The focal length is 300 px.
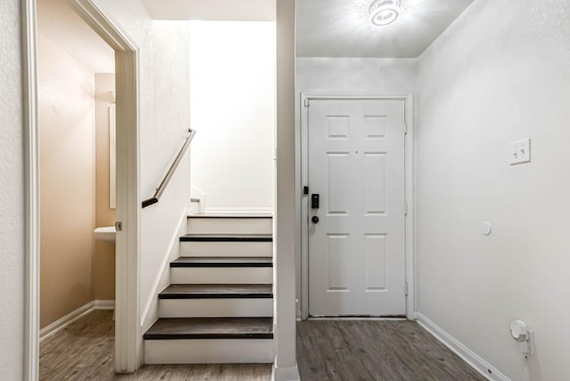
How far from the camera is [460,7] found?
2.03m

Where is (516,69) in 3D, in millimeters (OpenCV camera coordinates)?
(1236, -645, 1647)

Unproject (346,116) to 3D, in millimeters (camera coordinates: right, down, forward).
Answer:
(545, -659, 2703)

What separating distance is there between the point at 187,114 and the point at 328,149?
57.6 inches

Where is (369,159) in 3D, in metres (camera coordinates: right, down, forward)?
(0.75, -0.28, 2.70)

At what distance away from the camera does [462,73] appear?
209cm

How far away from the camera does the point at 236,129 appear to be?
350 centimetres

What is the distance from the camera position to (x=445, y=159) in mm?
2274

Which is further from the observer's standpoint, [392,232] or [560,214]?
[392,232]

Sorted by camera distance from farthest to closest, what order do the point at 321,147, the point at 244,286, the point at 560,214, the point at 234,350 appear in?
the point at 321,147 → the point at 244,286 → the point at 234,350 → the point at 560,214

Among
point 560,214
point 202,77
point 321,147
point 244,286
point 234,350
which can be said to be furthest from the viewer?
point 202,77

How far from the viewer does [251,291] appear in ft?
6.83

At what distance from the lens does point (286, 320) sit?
1.68 metres

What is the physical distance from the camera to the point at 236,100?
11.5 feet

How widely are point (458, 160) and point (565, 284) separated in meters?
0.99

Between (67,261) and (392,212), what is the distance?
2856mm

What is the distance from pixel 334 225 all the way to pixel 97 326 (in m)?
2.17

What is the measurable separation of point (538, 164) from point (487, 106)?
0.51 meters

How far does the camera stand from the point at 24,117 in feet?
3.32

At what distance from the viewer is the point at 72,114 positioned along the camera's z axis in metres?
2.54

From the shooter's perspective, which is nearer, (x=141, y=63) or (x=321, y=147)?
(x=141, y=63)

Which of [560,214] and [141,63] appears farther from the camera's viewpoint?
[141,63]

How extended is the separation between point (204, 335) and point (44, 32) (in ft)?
8.08
